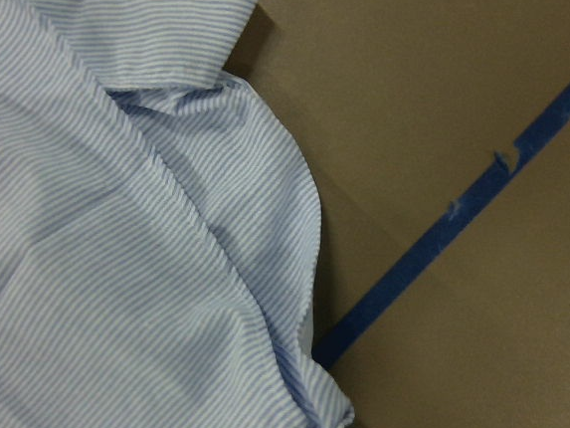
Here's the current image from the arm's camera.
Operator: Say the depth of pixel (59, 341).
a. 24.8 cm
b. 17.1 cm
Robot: b
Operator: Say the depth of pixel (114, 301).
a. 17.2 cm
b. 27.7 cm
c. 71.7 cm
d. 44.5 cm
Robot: a
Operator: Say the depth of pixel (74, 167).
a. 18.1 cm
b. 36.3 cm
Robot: a
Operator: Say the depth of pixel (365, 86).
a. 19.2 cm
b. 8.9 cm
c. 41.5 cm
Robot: a
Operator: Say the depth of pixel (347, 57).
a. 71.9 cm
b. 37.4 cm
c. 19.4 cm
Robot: c
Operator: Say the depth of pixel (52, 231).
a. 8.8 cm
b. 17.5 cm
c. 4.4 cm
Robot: b
